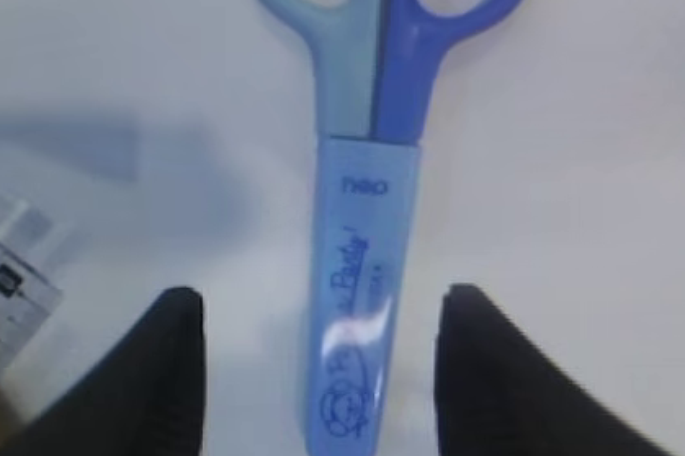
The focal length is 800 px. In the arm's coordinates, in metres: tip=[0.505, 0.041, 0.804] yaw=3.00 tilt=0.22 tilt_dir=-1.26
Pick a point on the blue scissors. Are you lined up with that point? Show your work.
Blue scissors: at (371, 141)
Going straight down, the gripper lands at: (338, 282)
Error right in the picture ≈ 0.005 m
Error up in the picture ≈ 0.027 m
Picture right, in the arm's axes = (cos(yaw), sin(yaw)) = (cos(3.00), sin(3.00)) = (-0.990, 0.141)
Picture up, in the arm's axes = (-sin(yaw), cos(yaw)) = (-0.141, -0.990)
Move = error right × picture right + error up × picture up = 0.005 × (-0.990, 0.141) + 0.027 × (-0.141, -0.990) = (-0.009, -0.026) m
Goal = tip + move = (0.505, 0.041) + (-0.009, -0.026) = (0.496, 0.015) m
Distance to move = √((-0.009)² + (-0.026)²) = 0.028 m
Lined up (within 0.02 m)? 0.028 ≥ 0.02, so no
